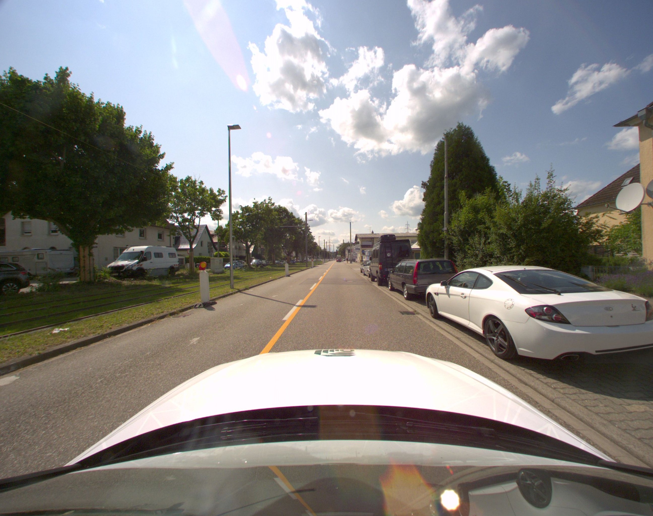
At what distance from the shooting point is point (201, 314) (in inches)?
267

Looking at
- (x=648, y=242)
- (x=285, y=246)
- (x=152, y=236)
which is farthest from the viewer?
(x=285, y=246)

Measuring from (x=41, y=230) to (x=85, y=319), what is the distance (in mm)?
33009

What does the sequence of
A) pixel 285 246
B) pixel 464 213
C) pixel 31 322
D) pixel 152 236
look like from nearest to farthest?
pixel 31 322 → pixel 464 213 → pixel 152 236 → pixel 285 246

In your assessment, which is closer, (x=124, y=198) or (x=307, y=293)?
(x=307, y=293)

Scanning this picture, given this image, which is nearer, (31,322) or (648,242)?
(31,322)

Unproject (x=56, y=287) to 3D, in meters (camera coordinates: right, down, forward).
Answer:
(-13.49, 1.49, 12.02)

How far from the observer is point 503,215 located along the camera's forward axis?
12501 millimetres

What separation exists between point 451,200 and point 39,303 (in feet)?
81.7

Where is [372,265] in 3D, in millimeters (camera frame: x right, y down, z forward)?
(2706, 603, 15850)

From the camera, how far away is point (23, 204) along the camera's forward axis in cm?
1226

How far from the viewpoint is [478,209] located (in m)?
16.6

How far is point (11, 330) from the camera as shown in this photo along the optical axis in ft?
17.5

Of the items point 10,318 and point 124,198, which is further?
point 124,198

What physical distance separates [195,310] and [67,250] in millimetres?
28488

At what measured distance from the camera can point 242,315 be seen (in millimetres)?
6500

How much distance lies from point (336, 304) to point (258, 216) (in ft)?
113

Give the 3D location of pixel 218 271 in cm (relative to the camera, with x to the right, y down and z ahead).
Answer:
(-1282, 168, 2779)

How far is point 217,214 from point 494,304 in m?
25.6

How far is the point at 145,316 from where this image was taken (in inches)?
248

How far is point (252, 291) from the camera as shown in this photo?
11.5 meters

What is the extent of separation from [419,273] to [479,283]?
12.1 feet

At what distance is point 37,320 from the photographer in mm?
6438
